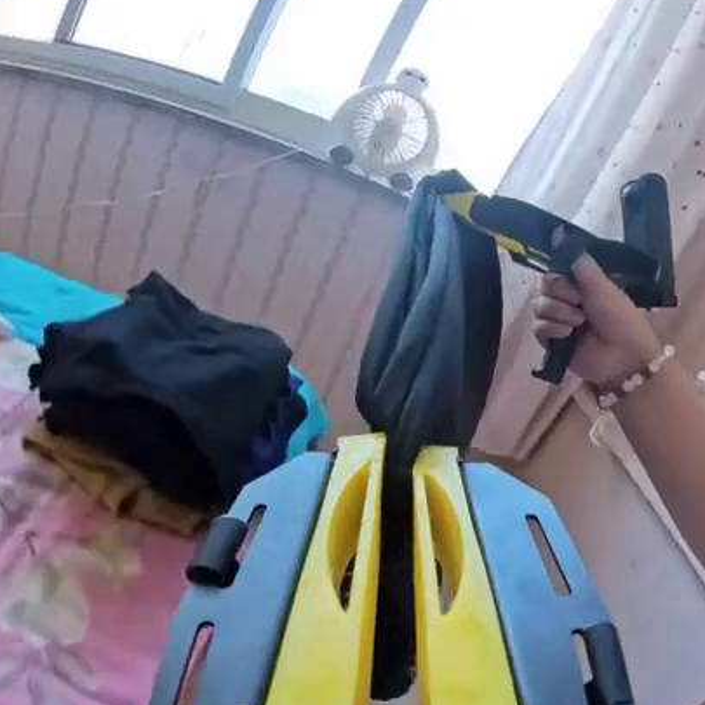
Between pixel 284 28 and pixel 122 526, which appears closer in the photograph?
pixel 122 526

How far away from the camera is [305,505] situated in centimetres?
9.5

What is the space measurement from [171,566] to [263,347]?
32.4cm

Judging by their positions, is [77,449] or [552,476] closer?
[77,449]

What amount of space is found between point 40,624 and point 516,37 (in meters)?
1.665

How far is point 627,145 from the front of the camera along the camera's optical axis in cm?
107.3

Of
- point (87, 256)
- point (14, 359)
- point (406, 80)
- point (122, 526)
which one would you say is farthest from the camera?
point (87, 256)

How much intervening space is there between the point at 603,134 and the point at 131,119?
1.287 meters

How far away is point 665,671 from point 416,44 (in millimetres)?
1713

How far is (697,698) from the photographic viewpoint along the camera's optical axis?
1.948ft

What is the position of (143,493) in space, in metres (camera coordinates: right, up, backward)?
(-0.230, -0.145, -0.494)

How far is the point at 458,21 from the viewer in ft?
4.194

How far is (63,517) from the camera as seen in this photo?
1.465 feet

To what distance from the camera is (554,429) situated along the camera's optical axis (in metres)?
1.445

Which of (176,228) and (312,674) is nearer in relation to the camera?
(312,674)

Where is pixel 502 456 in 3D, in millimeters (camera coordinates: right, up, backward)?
(482, -329, -1499)

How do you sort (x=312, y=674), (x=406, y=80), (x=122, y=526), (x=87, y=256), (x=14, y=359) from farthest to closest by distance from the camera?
(x=87, y=256) > (x=406, y=80) > (x=14, y=359) > (x=122, y=526) > (x=312, y=674)

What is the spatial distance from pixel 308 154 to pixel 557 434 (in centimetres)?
110.3

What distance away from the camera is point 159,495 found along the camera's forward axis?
19.62 inches

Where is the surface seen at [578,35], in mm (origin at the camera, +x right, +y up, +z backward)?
(633, 976, -1220)

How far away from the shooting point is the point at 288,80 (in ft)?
4.629

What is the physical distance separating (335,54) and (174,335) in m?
1.198

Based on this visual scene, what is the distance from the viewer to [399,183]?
4.312ft
